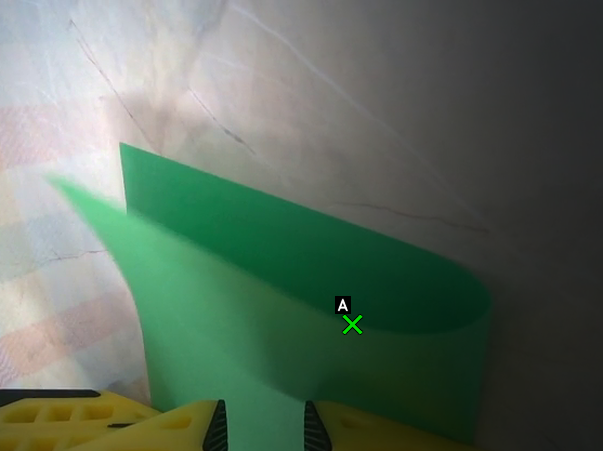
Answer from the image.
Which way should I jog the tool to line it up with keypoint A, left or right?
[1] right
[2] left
1
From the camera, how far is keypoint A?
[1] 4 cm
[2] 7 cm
2
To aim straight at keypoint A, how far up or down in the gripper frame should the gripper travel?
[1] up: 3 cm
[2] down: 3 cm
1
